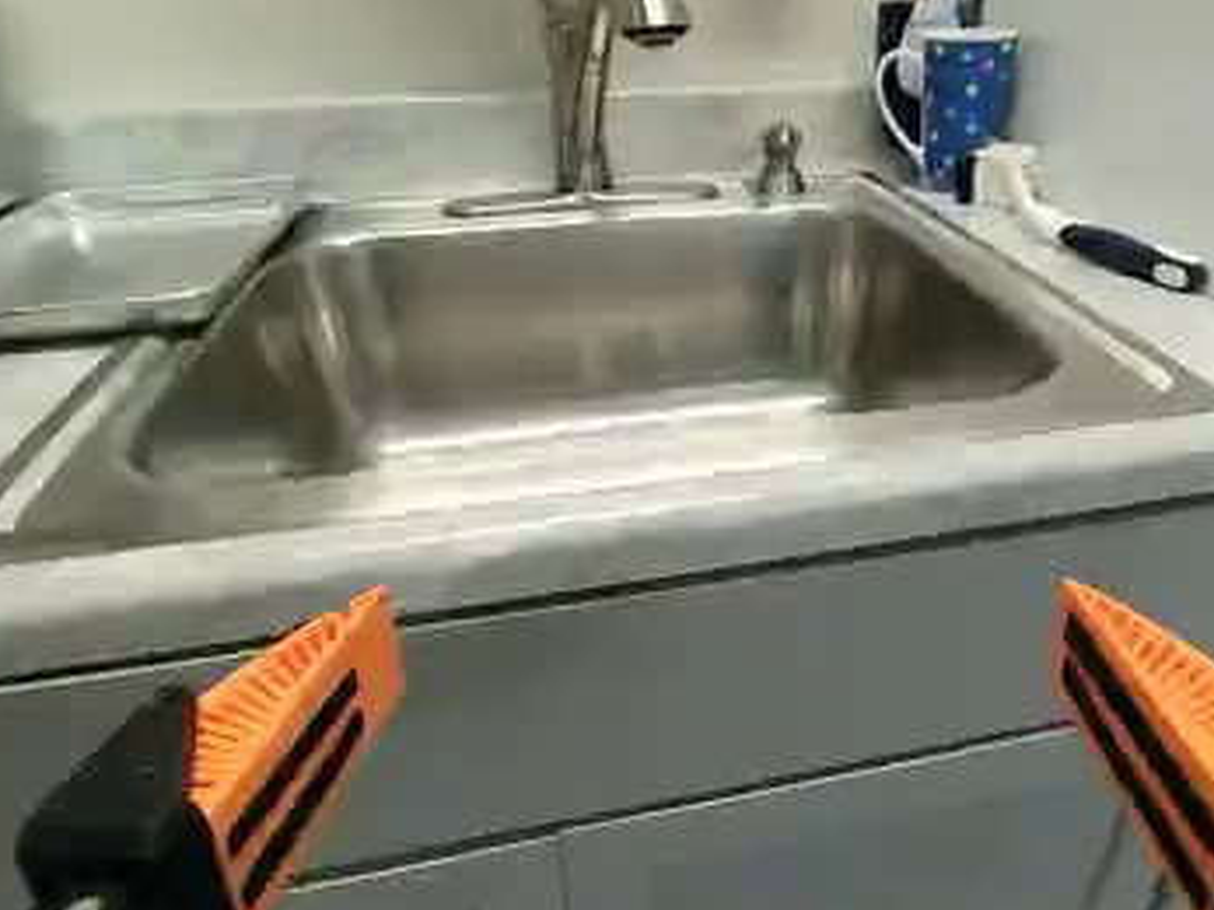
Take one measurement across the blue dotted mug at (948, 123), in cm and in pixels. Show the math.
Actual size ≈ 13.4 cm
Edge pixels: (948, 29), (948, 187)
Size in pixels = 187 - 29 = 158 px
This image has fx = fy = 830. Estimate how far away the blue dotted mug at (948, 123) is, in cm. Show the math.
Distance from the camera = focal length × actual size / size in pixels = 830 × 13.4 / 158 = 70.4 cm
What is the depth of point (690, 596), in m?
0.380
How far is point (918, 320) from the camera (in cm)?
67.0
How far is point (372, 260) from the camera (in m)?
0.703
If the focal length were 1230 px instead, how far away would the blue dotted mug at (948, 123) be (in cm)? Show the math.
Distance from the camera = focal length × actual size / size in pixels = 1230 × 13.4 / 158 = 104.3 cm
